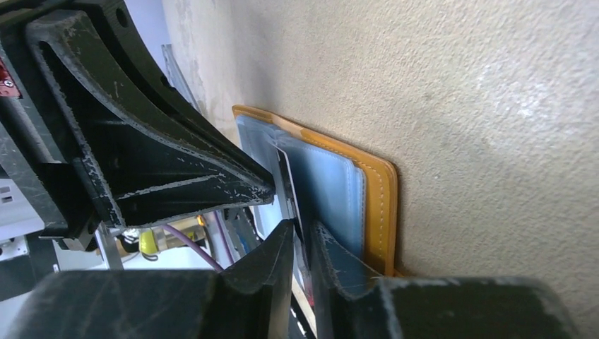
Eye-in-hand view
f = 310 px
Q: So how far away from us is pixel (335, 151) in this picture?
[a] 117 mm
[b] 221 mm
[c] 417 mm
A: [a] 117 mm
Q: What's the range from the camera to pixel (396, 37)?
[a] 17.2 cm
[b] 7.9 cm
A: [b] 7.9 cm
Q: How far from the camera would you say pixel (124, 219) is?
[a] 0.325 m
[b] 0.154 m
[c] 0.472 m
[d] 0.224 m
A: [b] 0.154 m
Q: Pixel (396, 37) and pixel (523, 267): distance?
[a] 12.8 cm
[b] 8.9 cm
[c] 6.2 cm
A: [c] 6.2 cm
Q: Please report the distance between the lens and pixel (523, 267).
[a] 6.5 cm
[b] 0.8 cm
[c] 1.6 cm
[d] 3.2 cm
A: [a] 6.5 cm
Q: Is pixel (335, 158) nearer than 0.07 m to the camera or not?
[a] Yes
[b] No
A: [b] No
